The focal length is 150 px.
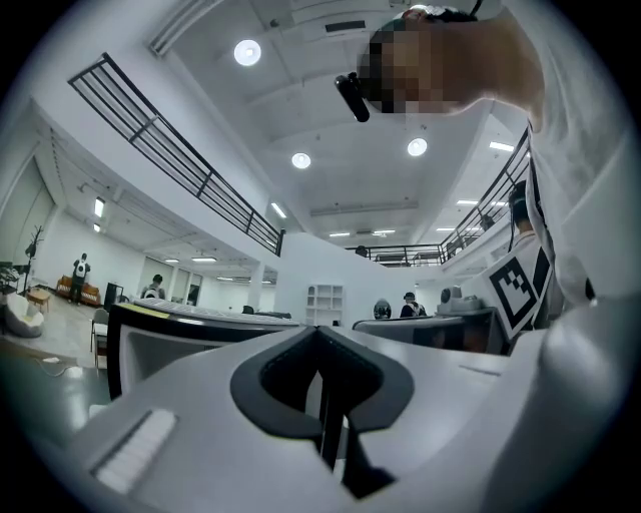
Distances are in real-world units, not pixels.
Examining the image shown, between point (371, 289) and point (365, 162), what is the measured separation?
13.712 ft

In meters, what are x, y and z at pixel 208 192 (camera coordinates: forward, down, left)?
(2.657, -1.226, 2.225)

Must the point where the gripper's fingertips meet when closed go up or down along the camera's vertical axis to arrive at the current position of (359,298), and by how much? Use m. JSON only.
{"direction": "down", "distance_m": 1.191}

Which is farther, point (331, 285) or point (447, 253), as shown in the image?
point (447, 253)

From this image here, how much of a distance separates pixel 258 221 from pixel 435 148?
6.18 meters

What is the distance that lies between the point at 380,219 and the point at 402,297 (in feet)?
15.69

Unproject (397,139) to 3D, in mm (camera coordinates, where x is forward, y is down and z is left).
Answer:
(3677, -3444, -2522)

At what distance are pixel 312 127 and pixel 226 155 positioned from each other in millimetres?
2558

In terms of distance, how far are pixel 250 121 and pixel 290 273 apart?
4.62m

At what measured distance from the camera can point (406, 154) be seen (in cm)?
405.9

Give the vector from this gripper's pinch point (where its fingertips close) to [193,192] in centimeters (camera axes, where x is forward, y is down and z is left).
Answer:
(218.9, -116.6, 231.2)

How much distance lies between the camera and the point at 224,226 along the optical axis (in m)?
2.89

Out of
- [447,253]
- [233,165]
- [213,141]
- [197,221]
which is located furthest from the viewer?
[447,253]

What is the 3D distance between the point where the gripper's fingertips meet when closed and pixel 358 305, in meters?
4.05

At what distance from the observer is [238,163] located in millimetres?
3510

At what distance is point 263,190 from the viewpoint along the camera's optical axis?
4735 mm

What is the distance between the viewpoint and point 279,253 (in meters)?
5.08

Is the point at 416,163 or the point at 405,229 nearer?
the point at 416,163

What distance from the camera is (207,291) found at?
629.4 cm

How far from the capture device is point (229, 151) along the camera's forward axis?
3.13 m

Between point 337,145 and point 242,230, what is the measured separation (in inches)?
151.81

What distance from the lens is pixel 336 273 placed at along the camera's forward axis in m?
4.25

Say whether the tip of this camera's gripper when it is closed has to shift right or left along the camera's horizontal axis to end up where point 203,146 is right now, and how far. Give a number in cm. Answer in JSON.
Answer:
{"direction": "left", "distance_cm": 236.4}

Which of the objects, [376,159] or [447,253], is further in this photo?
[447,253]

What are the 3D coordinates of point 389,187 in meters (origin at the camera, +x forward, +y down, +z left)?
(5.483, -2.576, -2.989)

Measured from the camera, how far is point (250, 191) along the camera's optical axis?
159.31 inches

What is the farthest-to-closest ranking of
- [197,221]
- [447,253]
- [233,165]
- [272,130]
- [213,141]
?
[447,253], [272,130], [233,165], [213,141], [197,221]
